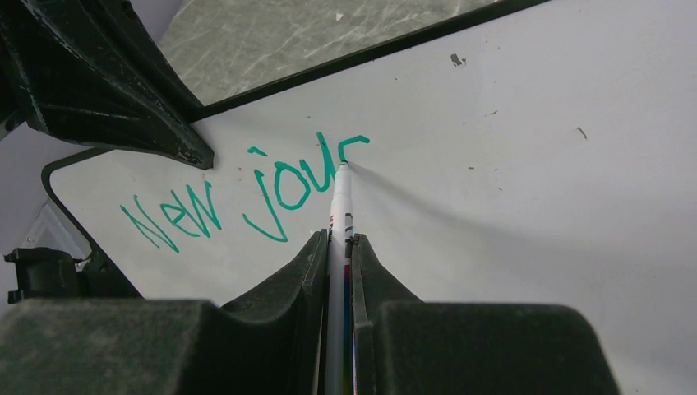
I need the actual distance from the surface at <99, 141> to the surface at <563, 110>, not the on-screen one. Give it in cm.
approx. 23.0 cm
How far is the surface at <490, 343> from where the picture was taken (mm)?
approx. 31 mm
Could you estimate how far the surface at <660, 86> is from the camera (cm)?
approx. 13.7 cm
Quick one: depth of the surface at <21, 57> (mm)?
approx. 150 mm
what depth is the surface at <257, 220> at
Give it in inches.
approx. 8.9 in
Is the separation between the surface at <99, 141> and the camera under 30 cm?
yep
